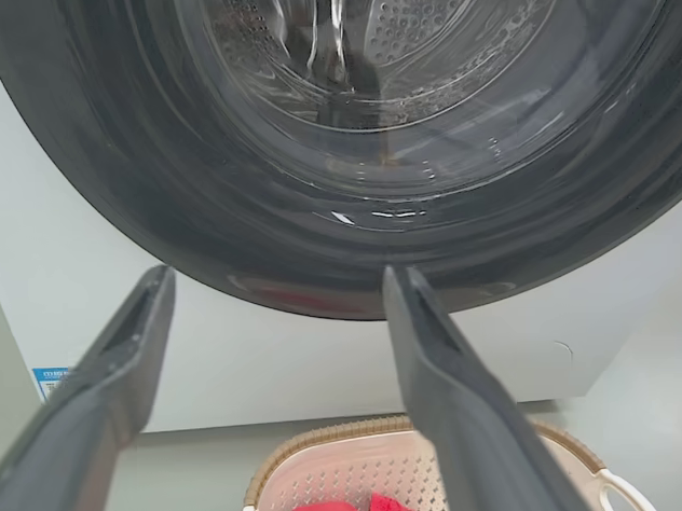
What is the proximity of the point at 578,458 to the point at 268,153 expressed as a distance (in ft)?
1.119

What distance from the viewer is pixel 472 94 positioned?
403 millimetres

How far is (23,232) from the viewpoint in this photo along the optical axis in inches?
14.57

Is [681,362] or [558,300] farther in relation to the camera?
[681,362]

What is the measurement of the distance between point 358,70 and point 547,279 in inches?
8.78

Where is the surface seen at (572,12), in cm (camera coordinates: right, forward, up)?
(15.4, 37.1, 16.3)

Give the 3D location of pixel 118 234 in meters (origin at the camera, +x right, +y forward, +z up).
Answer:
(-0.167, 0.383, 0.016)

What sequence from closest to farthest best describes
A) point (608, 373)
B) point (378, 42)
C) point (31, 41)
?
1. point (31, 41)
2. point (378, 42)
3. point (608, 373)

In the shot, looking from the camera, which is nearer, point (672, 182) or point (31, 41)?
point (31, 41)

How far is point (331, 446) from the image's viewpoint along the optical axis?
42.9 cm

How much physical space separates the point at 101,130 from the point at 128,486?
36.5cm

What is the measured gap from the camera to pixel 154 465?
0.523 metres

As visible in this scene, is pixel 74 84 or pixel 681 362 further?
pixel 681 362

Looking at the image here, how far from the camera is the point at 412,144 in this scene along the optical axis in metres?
0.401

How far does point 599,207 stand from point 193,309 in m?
0.325

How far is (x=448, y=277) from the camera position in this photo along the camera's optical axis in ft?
1.368

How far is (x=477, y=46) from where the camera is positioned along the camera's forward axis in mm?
387

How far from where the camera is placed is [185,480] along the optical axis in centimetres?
51.7

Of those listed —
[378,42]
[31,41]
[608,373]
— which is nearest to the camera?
[31,41]

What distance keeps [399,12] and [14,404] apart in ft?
1.756

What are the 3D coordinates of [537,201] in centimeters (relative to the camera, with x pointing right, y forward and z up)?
(14.2, 40.2, 3.9)

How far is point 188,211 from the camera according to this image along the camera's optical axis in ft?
1.174

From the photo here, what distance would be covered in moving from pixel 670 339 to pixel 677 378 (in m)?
0.083
